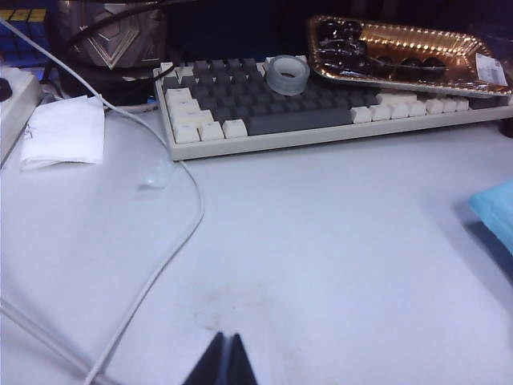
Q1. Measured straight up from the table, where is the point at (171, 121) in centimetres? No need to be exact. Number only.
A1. 3

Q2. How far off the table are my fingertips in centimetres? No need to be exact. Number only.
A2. 12

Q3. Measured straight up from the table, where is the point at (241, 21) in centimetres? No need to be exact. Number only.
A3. 6

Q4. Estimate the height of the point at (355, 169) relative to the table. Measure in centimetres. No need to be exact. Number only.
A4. 0

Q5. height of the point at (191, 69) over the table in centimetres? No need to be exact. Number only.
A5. 5

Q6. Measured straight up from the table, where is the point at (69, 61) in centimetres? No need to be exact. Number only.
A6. 4

